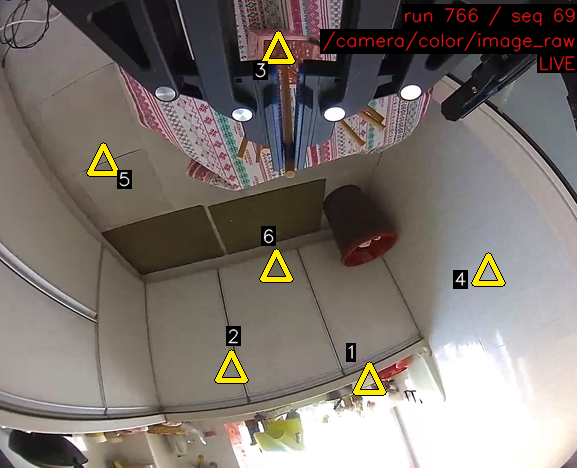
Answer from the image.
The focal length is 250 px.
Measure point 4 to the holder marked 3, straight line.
about 74.5 cm
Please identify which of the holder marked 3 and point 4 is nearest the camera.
the holder marked 3
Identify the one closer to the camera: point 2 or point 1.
point 2
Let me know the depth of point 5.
about 59.5 cm
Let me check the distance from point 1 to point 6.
about 76.0 cm
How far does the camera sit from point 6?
about 117.7 cm
